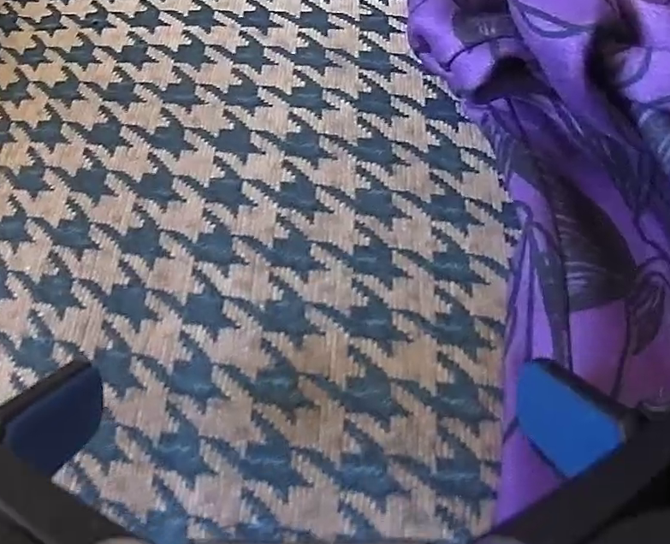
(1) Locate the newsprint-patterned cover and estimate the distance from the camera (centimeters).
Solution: not in frame
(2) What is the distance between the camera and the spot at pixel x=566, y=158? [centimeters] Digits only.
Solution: 19.8
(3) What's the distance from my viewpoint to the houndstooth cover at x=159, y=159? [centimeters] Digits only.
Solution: 21.3
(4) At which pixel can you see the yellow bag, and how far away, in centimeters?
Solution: not in view
